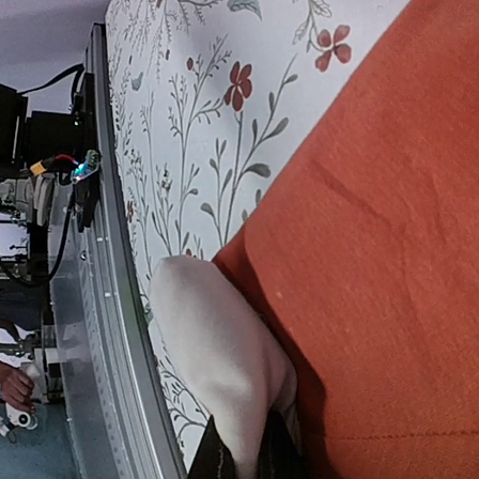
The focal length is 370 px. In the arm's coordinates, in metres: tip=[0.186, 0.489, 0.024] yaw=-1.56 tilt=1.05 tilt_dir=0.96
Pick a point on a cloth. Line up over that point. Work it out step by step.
Cloth: pixel (407, 258)
Where the gripper would land: (269, 419)
Gap right in the picture ≈ 0.046 m
Gap up in the picture ≈ 0.045 m
Picture right, in the arm's axes = (cos(yaw), sin(yaw)) = (cos(-1.56), sin(-1.56)) = (0.011, -1.000)
Picture up, in the arm's axes = (-sin(yaw), cos(yaw)) = (1.000, 0.011)
Move = gap right * picture right + gap up * picture up = 0.046 * (0.011, -1.000) + 0.045 * (1.000, 0.011) = (0.046, -0.046) m
New position = tip + move = (0.186, 0.489) + (0.046, -0.046) = (0.232, 0.443) m
Length of the move = sqrt(0.046^2 + (-0.046)^2) = 0.065 m
Lined up before moving (within 0.02 m)? 0.065 >= 0.02, so no
